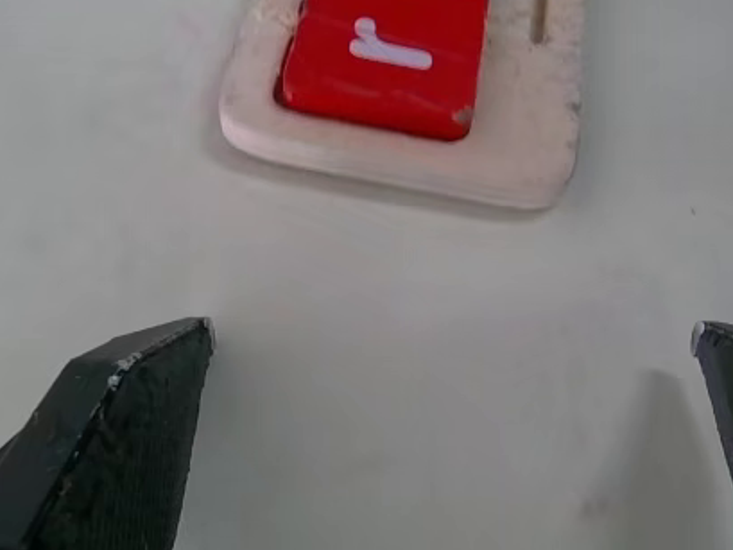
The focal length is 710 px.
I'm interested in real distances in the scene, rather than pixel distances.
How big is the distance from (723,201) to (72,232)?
0.11 meters

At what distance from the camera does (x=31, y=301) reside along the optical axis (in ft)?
0.34

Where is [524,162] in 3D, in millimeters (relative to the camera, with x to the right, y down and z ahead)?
(26, -19, 118)

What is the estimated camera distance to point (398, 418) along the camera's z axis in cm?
10.1

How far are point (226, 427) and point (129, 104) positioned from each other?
0.06 m

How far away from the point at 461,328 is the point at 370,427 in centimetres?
2.1

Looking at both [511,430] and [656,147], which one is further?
[656,147]

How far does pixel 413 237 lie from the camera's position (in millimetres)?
115

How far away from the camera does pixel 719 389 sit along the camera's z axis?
97 mm

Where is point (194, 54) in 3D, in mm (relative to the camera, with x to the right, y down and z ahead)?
(-31, -39, 128)

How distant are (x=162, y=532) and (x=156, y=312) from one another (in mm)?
35

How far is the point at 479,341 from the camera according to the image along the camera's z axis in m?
0.11

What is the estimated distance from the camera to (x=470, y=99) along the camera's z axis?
0.12 metres

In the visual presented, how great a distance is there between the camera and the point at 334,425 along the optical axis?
0.10m

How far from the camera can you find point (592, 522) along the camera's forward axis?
3.80 inches

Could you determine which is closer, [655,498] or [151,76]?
[655,498]

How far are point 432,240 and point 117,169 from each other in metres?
0.05

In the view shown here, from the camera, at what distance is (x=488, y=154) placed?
0.385 feet

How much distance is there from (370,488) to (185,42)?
0.280ft

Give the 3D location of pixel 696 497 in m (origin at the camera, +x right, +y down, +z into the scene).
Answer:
(0.048, 0.032, 0.099)

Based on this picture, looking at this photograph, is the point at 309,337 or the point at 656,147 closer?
the point at 309,337
